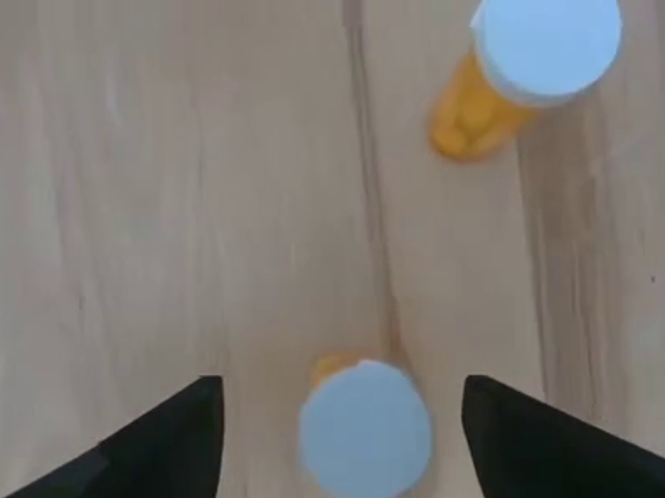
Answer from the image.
[request] If the round white cap located at (366, 421) slides left in the image, does the sideways gap between it and the bottle located at (541, 52) get smaller?
[reply] no
[request] Which side of the photo, top or bottom, should a crop start from so that the bottle located at (541, 52) disappears before the round white cap located at (366, 421)?
[reply] top
